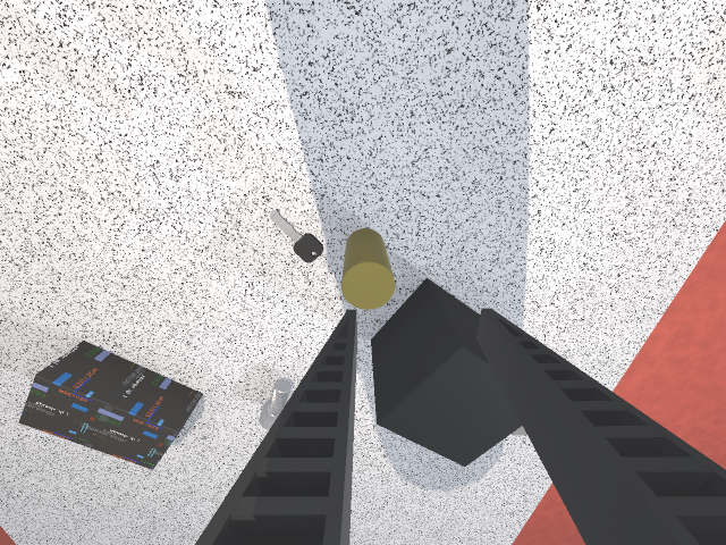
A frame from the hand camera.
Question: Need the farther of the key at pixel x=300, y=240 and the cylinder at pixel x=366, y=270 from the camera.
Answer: the key

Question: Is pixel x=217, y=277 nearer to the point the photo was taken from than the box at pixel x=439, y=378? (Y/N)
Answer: N

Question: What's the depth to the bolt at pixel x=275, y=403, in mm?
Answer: 263mm

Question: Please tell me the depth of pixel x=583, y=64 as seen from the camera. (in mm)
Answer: 171mm

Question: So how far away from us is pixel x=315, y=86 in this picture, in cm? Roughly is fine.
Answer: 17cm

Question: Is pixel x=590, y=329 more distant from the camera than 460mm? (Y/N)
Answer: N

